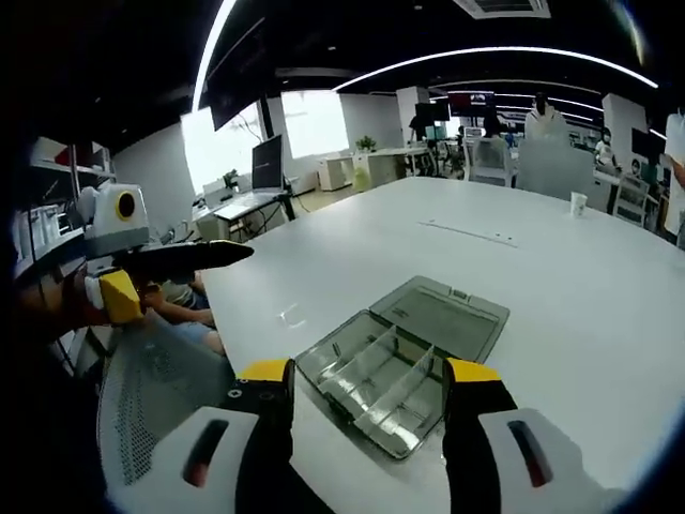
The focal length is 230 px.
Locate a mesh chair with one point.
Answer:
[139, 418]

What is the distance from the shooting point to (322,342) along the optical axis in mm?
255

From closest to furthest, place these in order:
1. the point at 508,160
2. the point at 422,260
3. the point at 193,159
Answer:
the point at 422,260
the point at 508,160
the point at 193,159

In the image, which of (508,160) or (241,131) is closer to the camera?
(508,160)

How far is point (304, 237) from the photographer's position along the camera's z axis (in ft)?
2.24

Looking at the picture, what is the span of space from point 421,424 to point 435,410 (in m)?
0.02

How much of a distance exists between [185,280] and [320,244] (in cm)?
44.9

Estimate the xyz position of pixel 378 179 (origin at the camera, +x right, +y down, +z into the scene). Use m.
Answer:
(0.329, -1.557, 4.094)

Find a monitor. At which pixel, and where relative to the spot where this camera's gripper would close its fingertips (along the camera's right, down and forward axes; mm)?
[268,167], offset (-420, -468, 747)

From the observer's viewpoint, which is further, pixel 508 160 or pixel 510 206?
pixel 508 160

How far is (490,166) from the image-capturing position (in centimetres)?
176.4

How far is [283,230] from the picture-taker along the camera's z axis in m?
0.78

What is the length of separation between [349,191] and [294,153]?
5.106 ft

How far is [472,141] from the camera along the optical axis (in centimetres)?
181.6

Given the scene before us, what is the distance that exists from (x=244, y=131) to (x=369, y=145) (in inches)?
102.56

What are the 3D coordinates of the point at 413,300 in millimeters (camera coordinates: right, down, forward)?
(78, 58, 326)

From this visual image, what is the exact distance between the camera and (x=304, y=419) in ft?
0.68

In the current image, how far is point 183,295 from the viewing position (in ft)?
2.58

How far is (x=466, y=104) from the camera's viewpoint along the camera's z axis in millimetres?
2114
